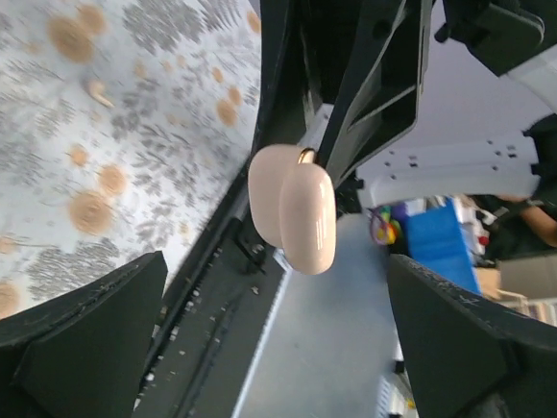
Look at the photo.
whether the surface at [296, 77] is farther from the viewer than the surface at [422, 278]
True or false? True.
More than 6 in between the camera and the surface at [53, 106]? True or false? True.
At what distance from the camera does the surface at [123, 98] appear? 17.2 in.
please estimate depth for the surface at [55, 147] 14.3 in.
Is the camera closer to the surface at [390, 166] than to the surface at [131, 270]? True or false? False.
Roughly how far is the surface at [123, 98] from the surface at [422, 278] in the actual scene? 15.9 in.
